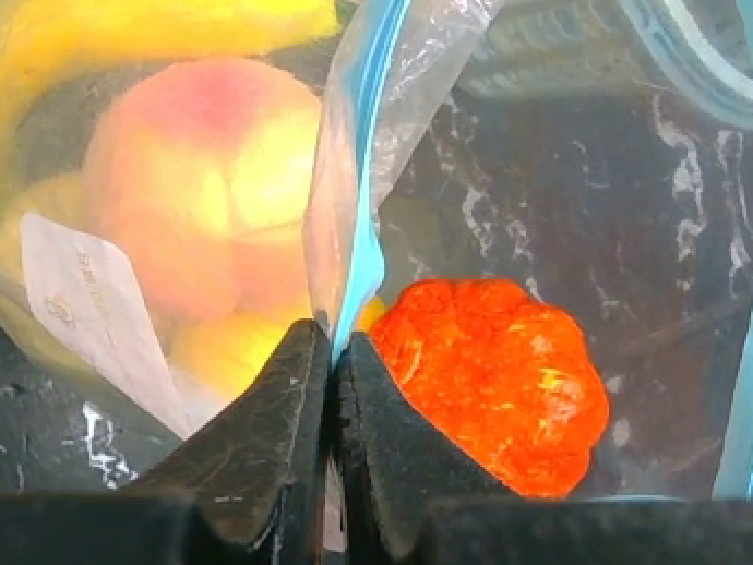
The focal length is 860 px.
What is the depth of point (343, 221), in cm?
13.5
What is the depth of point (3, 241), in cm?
24.2
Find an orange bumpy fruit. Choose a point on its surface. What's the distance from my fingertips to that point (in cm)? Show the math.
Where the fingertips would meet: pixel (331, 342), depth ~ 14.9 cm
Orange bumpy fruit: pixel (494, 382), depth ~ 24.0 cm
Forward = object depth - fingertip depth = 24.0 - 14.9 = 9.1 cm
Right of the fingertips ~ 4.4 cm
Down from the fingertips ~ 2.3 cm
Distance = sqrt(forward**2 + right**2 + down**2) = sqrt(9.1**2 + 4.4**2 + 2.3**2) = 10.4 cm
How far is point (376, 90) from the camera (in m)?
0.131
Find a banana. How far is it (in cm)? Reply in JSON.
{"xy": [108, 31], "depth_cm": 24.1}
